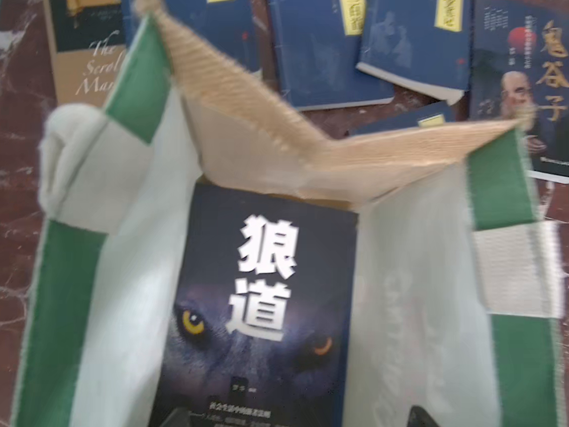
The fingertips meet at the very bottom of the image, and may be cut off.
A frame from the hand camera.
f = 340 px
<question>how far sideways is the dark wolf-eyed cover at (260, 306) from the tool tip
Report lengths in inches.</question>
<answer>Maybe 1.2 inches left.</answer>
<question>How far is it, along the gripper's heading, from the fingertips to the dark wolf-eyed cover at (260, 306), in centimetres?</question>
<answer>Something like 16.7 centimetres.</answer>
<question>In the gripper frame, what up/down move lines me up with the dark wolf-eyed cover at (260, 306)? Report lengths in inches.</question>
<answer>The gripper should go 3.8 inches down.</answer>
